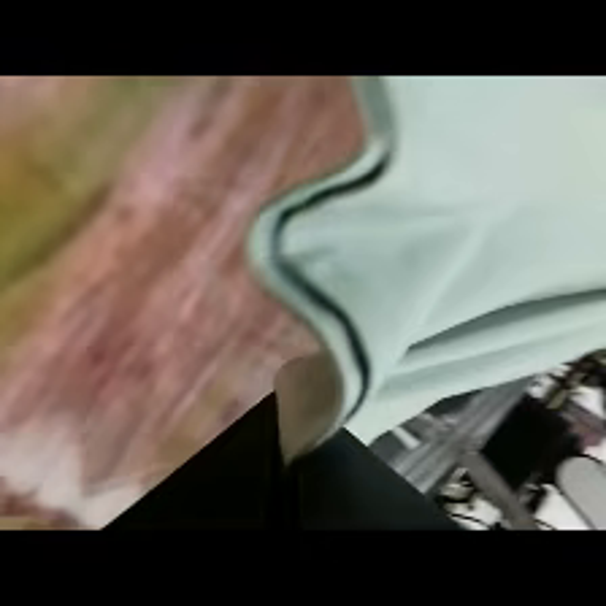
Which sits further from the lens, the spot at x=439, y=466 or the spot at x=542, y=458? -> the spot at x=542, y=458
For this image, determine the depth of the spot at x=477, y=466. -> around 66.2 centimetres
How much distance separates the camera from the spot at x=534, y=493? -> around 79.1 centimetres
Need depth of the spot at x=515, y=491 from the camera. -> around 77.8 centimetres
How far is the spot at x=499, y=455 from me, looking through this camera? -> around 80.8 centimetres
What depth would a depth sensor at the camera report for the spot at x=434, y=458? -> around 66.1 centimetres
Estimate the real-world distance between the spot at x=542, y=458 and the spot at x=534, y=493. -> around 4.4 centimetres
Estimate how far the spot at x=439, y=466 lies from the spot at x=515, y=491 in the physical scene. -> around 17.3 centimetres
